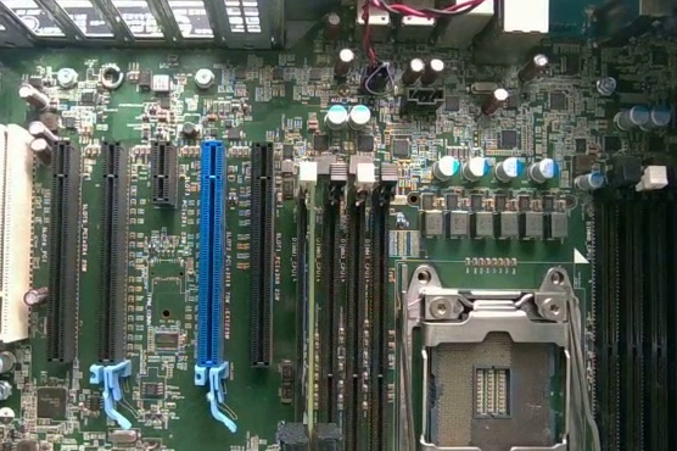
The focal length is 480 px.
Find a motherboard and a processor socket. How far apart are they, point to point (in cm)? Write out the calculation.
Motherboard: pixel (167, 107), depth ≈ 20.3 cm
Processor socket: pixel (493, 377), depth ≈ 19.7 cm
Gap in the image plane ≈ 17.7 cm
Depth gap = 20.3 - 19.7 = 0.6 cm
Total distance = √(gap in the image plane² + depth gap²) = √(17.7² + 0.6²) = 17.7 cm
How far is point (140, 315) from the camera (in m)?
0.200
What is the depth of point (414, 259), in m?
0.201
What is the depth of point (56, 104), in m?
0.202
